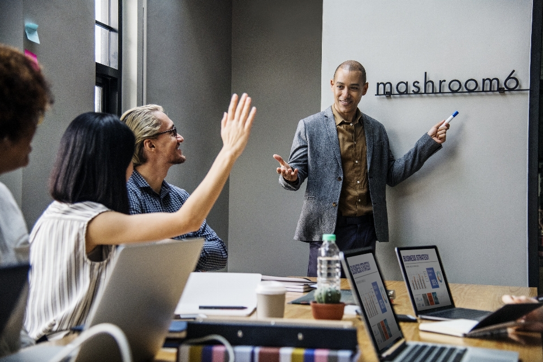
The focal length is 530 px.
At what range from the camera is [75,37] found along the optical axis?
312 cm

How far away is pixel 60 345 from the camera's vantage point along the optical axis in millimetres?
1086

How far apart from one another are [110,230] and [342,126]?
1.92 m

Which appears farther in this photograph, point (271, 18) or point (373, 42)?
point (271, 18)

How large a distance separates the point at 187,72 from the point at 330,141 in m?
2.08

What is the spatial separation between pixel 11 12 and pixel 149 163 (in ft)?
3.54

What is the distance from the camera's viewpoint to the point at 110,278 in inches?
32.4

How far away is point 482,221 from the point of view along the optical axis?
3010 millimetres

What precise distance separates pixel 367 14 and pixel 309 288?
195cm

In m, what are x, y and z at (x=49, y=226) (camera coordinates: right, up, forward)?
(-0.59, -0.12, 1.41)

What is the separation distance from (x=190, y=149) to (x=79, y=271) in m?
3.40

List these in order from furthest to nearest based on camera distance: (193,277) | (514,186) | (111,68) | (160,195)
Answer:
(111,68) > (514,186) > (160,195) > (193,277)

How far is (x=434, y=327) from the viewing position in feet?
4.36

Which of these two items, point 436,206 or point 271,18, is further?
point 271,18

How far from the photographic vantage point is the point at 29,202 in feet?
9.05

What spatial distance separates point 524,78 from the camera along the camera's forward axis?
2939 mm

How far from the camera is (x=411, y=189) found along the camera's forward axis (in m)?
3.14

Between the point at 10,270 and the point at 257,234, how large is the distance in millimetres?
5073

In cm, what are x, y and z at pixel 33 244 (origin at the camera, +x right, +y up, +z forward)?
(-63, -17, 141)

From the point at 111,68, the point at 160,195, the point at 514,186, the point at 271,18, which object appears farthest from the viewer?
the point at 271,18

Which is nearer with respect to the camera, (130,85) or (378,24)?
(378,24)

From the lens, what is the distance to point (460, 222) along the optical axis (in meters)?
3.04

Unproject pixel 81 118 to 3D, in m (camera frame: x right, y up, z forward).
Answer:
(-0.54, 0.18, 1.51)
